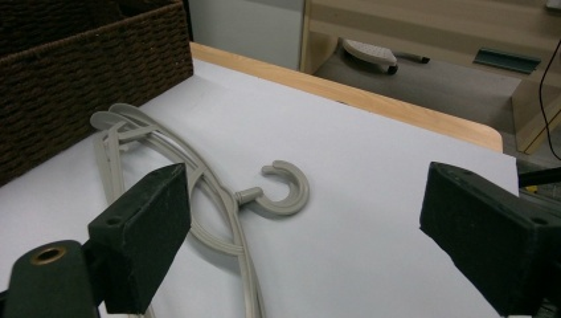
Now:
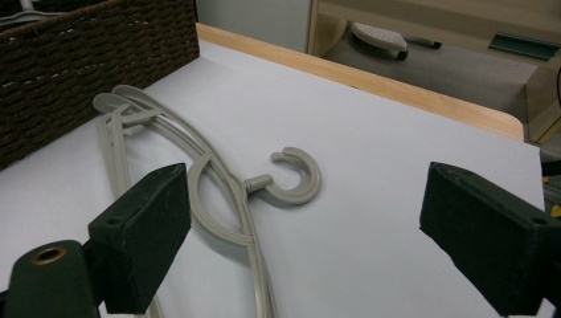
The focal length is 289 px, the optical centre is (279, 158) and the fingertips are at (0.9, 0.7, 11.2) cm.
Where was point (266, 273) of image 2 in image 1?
[256, 281]
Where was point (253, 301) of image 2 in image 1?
[243, 308]
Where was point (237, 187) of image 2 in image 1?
[228, 199]
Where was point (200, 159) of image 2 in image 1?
[193, 173]
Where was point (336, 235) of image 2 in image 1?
[324, 243]
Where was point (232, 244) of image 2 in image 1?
[223, 254]
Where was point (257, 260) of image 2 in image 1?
[247, 269]
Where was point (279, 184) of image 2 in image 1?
[269, 196]
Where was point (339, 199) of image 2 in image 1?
[327, 209]
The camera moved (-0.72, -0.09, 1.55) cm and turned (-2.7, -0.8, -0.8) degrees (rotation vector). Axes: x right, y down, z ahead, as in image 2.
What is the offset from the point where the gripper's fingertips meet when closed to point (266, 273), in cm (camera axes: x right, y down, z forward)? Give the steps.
In image 1: (256, 281)
Lens distortion: small
Without the rotation = (256, 281) rotated by (2.7, 0.8, 0.8) degrees = (259, 265)
Shift in y = 265 - 273 = -8 px, too small to triangulate
Depth ~ 23.1 cm
Right of the camera = (x - centre x) * depth / focal length = (266 - 279) * 23.1 / 289 = -1.0 cm
Down from the camera = (y - centre y) * depth / focal length = (273 - 158) * 23.1 / 289 = 9.2 cm
Offset = (right, down, depth) - fingertips = (-1.0, 9.2, 23.1) - (0.9, 0.7, 11.2) = (-1.9, 8.5, 11.9) cm
Would the fingertips close on that exact spot? no
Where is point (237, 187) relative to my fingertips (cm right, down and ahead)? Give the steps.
In image 1: (228, 199)
Lens distortion: small
Without the rotation = (228, 199) rotated by (2.7, 0.8, 0.8) degrees = (232, 184)
Shift in x = 232 - 237 = -5 px, too small to triangulate
Depth ~ 27.9 cm
Right of the camera = (x - centre x) * depth / focal length = (237 - 279) * 27.9 / 289 = -4.1 cm
Down from the camera = (y - centre y) * depth / focal length = (187 - 158) * 27.9 / 289 = 2.8 cm
Offset = (right, down, depth) - fingertips = (-4.1, 2.8, 27.9) - (0.9, 0.7, 11.2) = (-5.0, 2.1, 16.7) cm
Would the fingertips close on that exact spot? no
